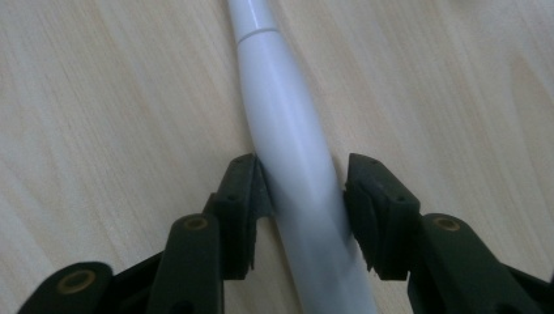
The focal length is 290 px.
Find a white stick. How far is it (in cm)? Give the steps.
Position in the image: (328, 266)
Edges: (263, 168), (327, 148)
Span in the image = √((327 − 263)² + (168 − 148)²) = 67 px
True span ≈ 2.1 cm
Distance = focal length × true span ÷ span in the image = 290 × 2.1 ÷ 67 = 9.1 cm
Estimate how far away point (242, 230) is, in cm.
6.8
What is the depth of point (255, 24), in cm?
9.0
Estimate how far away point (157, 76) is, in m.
0.11
